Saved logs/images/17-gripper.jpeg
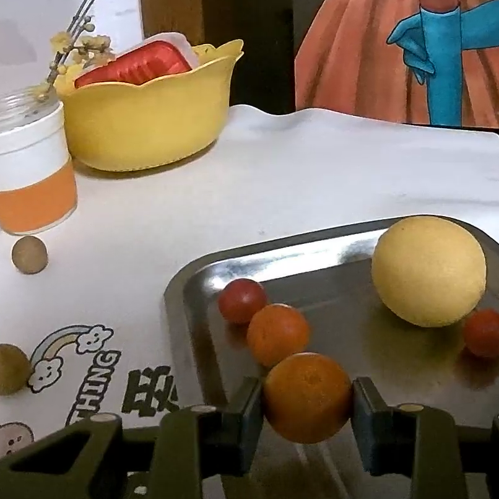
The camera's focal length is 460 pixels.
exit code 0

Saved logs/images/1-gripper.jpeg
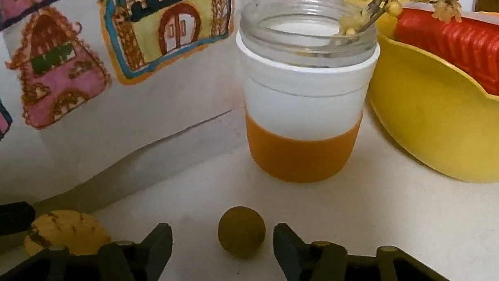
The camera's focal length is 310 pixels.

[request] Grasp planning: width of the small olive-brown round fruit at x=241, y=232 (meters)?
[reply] 0.027
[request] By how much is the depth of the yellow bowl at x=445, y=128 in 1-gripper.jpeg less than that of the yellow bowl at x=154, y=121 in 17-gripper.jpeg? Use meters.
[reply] 0.208
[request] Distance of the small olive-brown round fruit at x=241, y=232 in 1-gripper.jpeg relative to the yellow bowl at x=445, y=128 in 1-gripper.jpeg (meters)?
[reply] 0.139
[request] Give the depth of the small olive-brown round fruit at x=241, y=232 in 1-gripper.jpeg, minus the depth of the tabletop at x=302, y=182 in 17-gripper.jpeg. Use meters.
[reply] -0.229
